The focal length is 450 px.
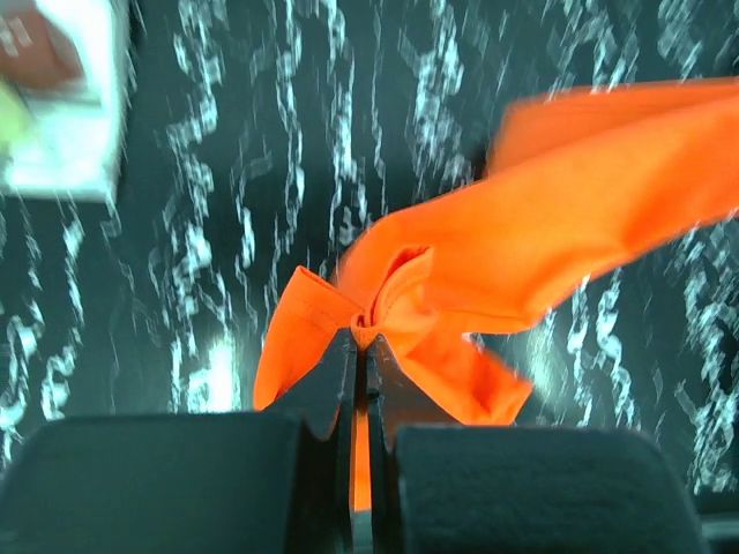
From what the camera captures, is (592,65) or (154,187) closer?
(154,187)

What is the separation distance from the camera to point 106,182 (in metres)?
0.46

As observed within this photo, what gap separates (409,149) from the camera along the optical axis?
20.33 inches

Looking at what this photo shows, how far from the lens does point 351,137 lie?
1.669 feet

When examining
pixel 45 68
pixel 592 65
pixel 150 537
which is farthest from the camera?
pixel 592 65

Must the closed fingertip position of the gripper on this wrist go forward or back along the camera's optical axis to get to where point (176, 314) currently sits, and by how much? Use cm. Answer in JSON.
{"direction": "forward", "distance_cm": 31.7}

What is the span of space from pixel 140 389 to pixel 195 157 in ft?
0.82

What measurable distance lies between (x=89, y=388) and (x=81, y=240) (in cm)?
15.1

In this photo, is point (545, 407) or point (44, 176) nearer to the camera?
point (44, 176)

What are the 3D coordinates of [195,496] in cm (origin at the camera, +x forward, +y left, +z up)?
(3.1, 1.2, -1.5)

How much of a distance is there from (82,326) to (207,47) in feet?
1.07

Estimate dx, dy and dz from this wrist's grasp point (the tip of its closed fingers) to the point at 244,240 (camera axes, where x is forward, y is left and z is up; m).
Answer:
(0.333, 0.134, 0.063)

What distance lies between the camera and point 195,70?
0.49 meters

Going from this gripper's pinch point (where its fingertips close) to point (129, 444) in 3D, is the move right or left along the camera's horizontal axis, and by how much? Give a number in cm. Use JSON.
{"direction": "left", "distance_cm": 1.6}

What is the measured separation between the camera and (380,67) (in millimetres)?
521

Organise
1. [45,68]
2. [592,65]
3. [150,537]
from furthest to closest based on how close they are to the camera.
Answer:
[592,65]
[45,68]
[150,537]

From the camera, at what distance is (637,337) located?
0.53 metres

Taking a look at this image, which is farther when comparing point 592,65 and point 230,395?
point 592,65

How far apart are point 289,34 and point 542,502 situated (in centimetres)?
57.4

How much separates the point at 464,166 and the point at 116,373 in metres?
0.44

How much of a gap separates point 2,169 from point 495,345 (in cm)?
54.6

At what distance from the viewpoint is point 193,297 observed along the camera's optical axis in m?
0.47

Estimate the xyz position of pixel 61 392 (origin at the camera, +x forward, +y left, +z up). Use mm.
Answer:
(445, 309, -112)

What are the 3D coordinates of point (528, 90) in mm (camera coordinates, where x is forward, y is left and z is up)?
(544, -191, 232)

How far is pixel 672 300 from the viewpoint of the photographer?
21.45 inches

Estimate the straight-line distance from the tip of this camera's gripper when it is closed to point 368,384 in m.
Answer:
0.05

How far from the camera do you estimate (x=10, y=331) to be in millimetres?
443
